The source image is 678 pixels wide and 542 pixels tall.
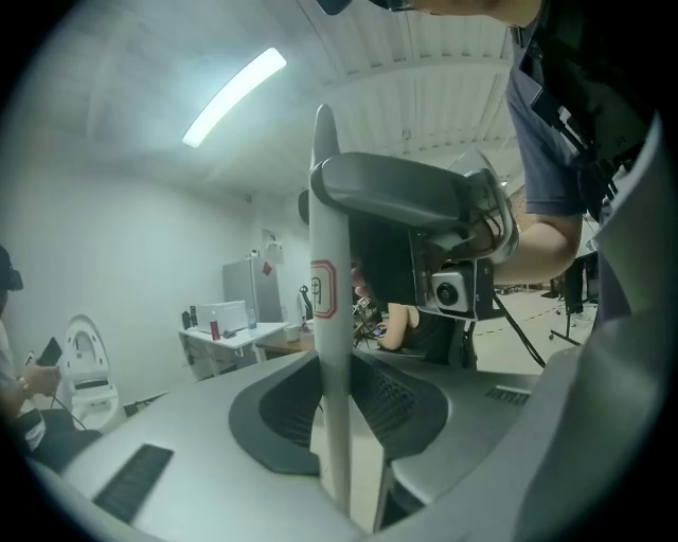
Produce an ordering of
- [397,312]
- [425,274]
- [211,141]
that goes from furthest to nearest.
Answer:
[211,141] → [397,312] → [425,274]

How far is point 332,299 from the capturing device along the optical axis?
0.088 metres

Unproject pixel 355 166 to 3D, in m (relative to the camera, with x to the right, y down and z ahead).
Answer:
(0.010, -0.047, 0.068)

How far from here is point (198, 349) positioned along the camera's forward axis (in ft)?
4.435

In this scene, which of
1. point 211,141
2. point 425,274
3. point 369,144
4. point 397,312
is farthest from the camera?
point 369,144

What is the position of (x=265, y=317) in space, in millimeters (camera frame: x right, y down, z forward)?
(-831, 619, 1800)

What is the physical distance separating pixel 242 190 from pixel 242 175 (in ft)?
1.181

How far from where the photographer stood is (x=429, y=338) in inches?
29.23

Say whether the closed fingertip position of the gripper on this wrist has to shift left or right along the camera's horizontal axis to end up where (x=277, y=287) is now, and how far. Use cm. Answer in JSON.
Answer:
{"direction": "left", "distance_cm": 80.3}

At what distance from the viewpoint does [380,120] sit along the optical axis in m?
1.530

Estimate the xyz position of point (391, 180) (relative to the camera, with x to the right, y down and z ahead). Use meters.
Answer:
(0.027, -0.041, 0.069)

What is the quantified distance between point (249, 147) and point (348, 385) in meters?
2.496

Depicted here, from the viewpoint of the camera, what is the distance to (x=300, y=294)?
333.8 cm

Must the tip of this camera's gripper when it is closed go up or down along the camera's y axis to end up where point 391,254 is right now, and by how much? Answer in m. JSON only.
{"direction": "up", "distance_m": 0.063}

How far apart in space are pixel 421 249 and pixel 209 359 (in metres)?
2.271

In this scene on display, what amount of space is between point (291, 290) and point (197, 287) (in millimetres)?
1746

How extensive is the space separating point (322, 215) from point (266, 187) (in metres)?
3.135

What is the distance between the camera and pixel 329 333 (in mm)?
91

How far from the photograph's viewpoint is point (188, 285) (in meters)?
1.450

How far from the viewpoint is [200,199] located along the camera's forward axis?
1702 millimetres

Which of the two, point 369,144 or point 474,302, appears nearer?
point 474,302

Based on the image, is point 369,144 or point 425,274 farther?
point 369,144

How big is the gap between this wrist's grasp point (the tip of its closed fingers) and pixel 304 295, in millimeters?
3326

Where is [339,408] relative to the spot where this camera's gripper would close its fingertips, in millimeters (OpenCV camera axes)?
(-4, 54, -12)

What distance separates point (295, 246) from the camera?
354.0 centimetres

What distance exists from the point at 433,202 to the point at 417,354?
901 millimetres

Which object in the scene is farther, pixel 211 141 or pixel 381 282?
pixel 211 141
